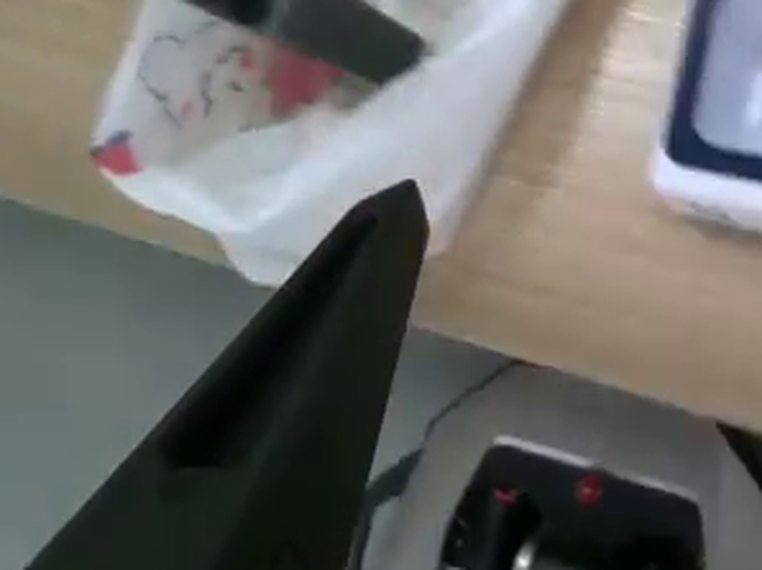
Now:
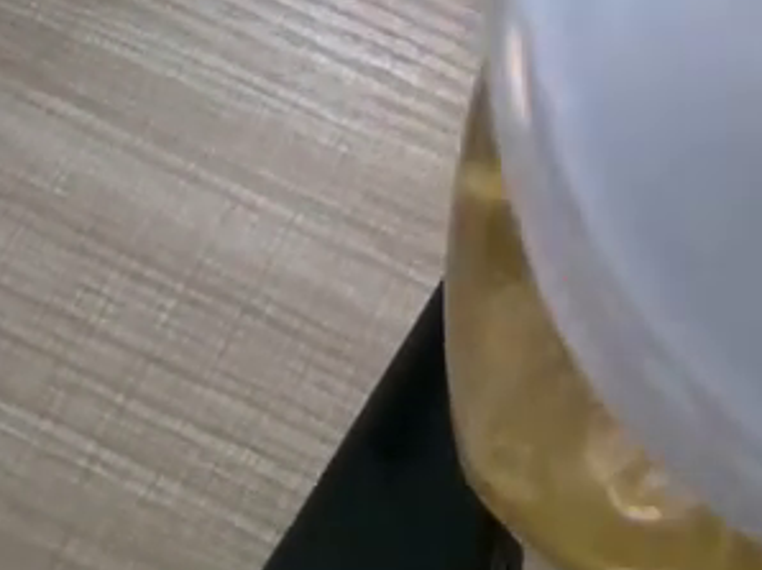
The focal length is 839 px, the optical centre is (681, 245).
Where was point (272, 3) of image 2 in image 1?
out of view
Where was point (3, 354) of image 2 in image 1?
out of view
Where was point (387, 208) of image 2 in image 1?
out of view
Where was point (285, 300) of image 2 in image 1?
out of view
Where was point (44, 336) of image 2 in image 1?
out of view
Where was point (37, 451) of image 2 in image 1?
out of view
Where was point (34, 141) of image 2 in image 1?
out of view
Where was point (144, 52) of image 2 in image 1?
out of view
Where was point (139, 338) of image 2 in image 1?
out of view
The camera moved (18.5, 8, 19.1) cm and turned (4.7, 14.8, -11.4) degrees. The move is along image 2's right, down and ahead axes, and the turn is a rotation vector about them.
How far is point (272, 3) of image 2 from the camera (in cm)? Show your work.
Same point in image 1: out of view, so can't triangulate
Depth ≈ 20.5 cm
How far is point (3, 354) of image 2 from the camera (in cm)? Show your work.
Same point in image 1: out of view, so can't triangulate
Depth ≈ 18.4 cm
